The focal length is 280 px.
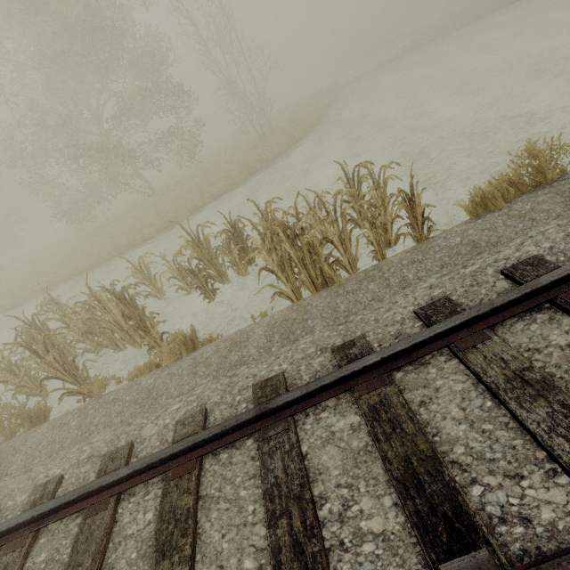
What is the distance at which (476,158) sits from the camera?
7.25 meters

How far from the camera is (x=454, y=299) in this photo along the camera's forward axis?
120 inches

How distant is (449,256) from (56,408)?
8256mm

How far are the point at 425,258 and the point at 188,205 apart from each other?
14.5 meters

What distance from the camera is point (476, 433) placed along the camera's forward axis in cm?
208

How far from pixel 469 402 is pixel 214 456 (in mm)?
2363

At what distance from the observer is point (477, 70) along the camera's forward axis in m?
14.0

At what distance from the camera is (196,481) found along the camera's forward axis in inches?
104

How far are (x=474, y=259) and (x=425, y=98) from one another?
14.5 m

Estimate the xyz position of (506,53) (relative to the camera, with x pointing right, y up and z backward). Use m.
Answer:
(11.13, 11.62, -14.33)

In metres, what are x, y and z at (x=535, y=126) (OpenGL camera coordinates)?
(6.38, 4.05, -7.25)

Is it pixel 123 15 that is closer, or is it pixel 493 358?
pixel 493 358

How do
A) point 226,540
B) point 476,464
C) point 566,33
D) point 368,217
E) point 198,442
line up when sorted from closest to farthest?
1. point 476,464
2. point 226,540
3. point 198,442
4. point 368,217
5. point 566,33

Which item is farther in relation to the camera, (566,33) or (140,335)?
(566,33)

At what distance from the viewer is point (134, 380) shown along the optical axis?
4.89 meters

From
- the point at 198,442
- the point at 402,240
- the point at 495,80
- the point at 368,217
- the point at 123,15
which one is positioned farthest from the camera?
the point at 123,15

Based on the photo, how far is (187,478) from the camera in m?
2.69

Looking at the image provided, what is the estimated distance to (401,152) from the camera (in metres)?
9.70

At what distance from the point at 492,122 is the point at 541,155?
5.86 metres

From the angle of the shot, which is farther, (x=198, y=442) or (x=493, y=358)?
(x=198, y=442)

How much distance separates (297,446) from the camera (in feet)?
8.17

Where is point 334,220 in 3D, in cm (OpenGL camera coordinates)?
(84, 109, -483)
